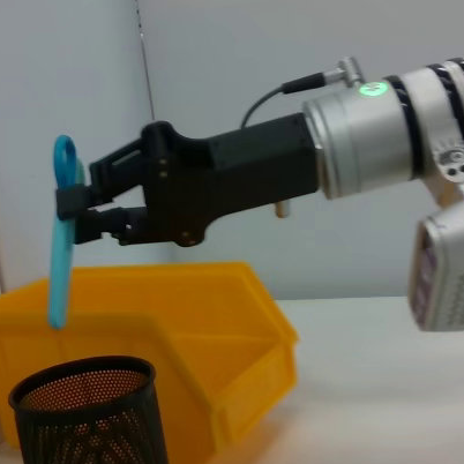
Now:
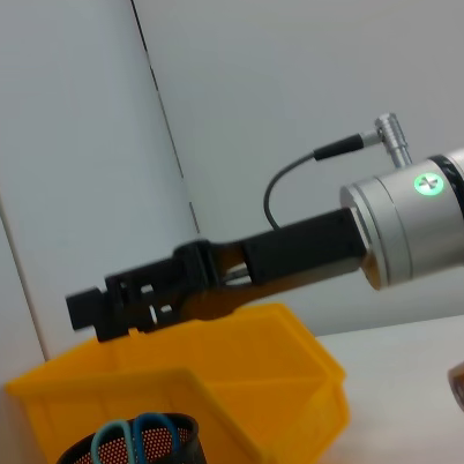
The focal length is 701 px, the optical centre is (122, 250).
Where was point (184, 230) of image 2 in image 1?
hidden
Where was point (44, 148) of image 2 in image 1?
[22, 75]
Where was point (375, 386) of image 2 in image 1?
[324, 351]
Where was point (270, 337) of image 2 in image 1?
[232, 293]
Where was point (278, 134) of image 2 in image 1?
[260, 93]
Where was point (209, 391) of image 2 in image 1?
[168, 339]
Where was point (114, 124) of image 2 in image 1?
[96, 61]
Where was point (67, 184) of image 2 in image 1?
[42, 116]
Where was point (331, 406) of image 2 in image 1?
[283, 366]
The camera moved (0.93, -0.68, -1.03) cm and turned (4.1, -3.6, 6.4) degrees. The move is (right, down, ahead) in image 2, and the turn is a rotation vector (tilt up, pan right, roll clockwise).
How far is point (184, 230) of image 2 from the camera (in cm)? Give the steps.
Match in image 1: hidden, so can't triangulate
Estimated depth ≈ 92.1 cm
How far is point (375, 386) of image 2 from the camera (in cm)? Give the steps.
Match in image 1: (324, 351)
Lens distortion: small
Corrected for the turn = (324, 351) rotated by (-4.1, 3.6, -6.4) degrees = (389, 379)
Shift in x = 389 − 375 = 14 px
Pixels from centre = 389 − 122 = 267 px
Depth = (focal length × move right − pixels from centre × move ahead) / shift = (701 × 0.93 − 267 × (-1.03)) / 14 = (651.93 − (-275.01)) / 14 = 926.94 / 14 = 66.2 cm
